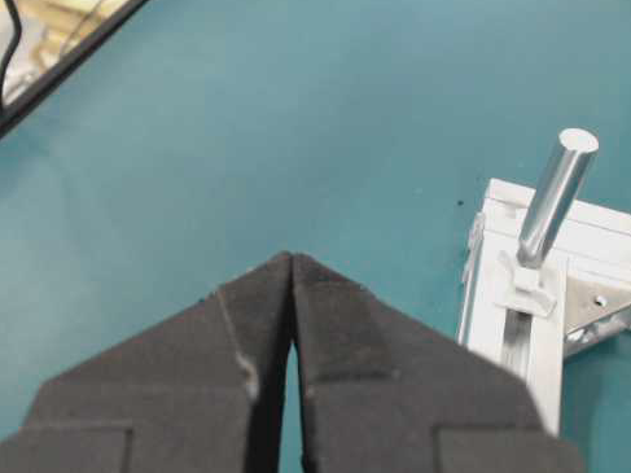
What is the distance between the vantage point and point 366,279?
0.31 metres

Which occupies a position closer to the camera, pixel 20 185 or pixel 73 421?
pixel 73 421

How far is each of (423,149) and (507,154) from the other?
1.46 inches

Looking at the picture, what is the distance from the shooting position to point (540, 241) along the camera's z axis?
26.9cm

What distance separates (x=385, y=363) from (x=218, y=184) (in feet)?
0.80

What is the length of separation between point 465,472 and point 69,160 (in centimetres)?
28.2

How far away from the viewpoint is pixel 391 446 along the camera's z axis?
2.97 inches

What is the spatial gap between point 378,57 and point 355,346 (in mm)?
321

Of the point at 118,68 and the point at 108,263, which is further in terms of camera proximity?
the point at 118,68

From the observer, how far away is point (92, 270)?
292 mm

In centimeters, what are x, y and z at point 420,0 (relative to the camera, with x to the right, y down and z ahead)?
(5.4, -12.2, 44.0)

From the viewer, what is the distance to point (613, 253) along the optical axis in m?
0.29

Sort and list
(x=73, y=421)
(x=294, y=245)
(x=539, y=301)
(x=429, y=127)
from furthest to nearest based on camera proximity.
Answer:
1. (x=429, y=127)
2. (x=294, y=245)
3. (x=539, y=301)
4. (x=73, y=421)

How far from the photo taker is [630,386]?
0.948ft

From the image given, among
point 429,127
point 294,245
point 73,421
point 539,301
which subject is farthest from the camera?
point 429,127

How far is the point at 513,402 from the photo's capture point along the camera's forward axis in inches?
3.23

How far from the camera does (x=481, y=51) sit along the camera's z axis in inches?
16.32

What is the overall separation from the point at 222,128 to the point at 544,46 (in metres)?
0.18

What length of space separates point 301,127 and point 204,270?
0.294 feet

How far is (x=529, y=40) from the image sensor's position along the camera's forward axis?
0.43 m

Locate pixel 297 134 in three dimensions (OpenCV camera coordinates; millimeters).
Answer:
(-8, -43, 355)

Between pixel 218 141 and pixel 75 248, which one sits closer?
pixel 75 248

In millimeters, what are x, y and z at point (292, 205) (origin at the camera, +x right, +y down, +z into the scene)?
(-9, -12, 326)
